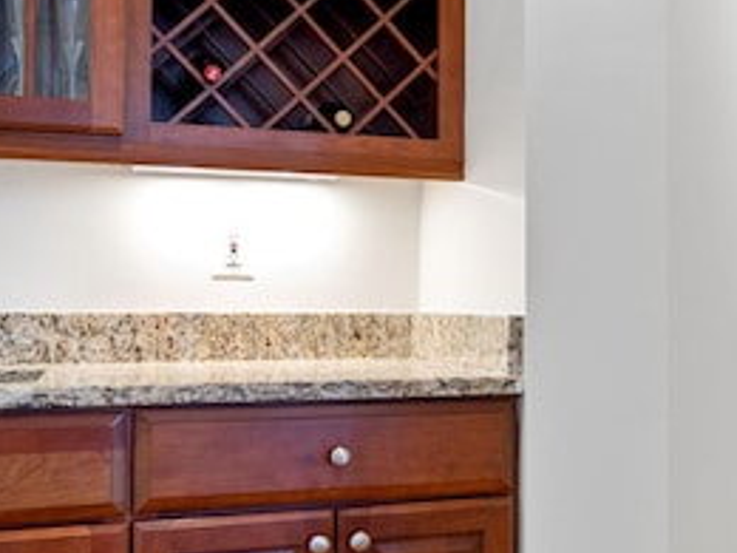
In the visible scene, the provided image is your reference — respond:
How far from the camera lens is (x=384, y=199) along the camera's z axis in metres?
2.46

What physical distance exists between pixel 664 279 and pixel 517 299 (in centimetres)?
30

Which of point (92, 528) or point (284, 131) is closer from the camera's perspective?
point (92, 528)

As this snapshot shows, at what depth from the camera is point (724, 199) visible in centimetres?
242

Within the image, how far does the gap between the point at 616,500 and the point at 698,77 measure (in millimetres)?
913

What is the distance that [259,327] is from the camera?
237 cm

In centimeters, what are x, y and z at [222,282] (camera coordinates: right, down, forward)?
(-30, 1, 238)

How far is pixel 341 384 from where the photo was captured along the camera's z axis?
184 cm

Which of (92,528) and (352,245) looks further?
(352,245)

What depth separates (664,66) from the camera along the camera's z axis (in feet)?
6.60

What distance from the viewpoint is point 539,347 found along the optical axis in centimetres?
189

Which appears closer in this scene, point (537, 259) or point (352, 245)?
point (537, 259)

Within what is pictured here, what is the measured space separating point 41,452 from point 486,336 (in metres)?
0.79

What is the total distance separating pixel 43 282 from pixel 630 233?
118 cm

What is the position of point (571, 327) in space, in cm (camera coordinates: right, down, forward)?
(36, 9, 191)

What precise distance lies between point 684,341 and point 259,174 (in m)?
0.95

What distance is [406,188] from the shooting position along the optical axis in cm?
247

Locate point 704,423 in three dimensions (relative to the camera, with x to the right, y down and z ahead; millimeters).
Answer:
(713, 314, 2231)

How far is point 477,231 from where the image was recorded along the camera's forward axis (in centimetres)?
212

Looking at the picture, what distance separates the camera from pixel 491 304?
203 centimetres

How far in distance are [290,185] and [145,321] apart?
42 centimetres
